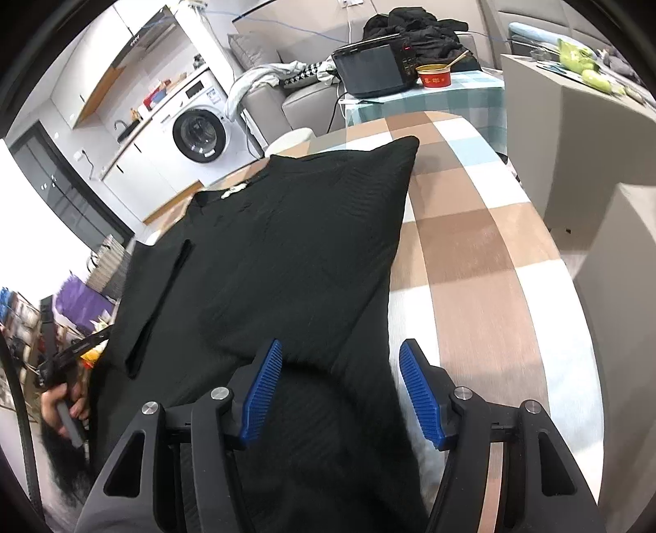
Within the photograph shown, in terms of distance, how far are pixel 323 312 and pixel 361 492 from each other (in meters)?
0.119

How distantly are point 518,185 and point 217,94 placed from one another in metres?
1.899

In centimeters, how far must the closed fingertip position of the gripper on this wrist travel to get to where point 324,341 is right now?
2.9

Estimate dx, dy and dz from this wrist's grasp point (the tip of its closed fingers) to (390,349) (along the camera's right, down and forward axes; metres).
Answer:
(0.031, 0.006, 0.022)

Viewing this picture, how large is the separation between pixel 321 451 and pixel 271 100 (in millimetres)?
1633

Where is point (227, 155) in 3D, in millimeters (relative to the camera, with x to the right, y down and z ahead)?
(-875, -997, 1668)

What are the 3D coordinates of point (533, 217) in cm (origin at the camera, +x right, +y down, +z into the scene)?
(16.1, -5.3, 15.8)

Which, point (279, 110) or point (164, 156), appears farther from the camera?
point (164, 156)

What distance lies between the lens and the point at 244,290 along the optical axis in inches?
8.72

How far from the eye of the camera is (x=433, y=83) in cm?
59.8

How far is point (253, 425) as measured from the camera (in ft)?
0.233

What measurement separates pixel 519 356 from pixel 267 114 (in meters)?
1.635

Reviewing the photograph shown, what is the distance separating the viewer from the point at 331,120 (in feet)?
4.159

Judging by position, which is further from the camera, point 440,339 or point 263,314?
point 263,314

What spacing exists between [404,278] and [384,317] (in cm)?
3.7

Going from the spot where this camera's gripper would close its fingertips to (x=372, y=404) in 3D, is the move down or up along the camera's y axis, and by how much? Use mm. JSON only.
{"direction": "down", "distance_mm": 30}

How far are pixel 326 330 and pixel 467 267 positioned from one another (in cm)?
10.7

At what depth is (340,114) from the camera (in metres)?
1.238

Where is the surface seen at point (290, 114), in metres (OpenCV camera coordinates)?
(-0.286, -1.001, 1.247)

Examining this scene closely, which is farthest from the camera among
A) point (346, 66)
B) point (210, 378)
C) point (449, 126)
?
point (346, 66)

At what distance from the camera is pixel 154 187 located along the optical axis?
1.942 m

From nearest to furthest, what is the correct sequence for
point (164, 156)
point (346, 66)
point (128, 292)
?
point (128, 292) < point (346, 66) < point (164, 156)

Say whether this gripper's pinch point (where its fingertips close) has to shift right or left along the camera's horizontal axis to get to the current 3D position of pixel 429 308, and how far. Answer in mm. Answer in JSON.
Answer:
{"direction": "right", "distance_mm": 58}

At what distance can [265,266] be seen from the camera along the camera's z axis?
0.230 metres

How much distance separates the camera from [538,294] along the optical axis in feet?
0.421

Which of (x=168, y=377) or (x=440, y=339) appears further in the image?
(x=168, y=377)

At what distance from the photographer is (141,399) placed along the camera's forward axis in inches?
7.88
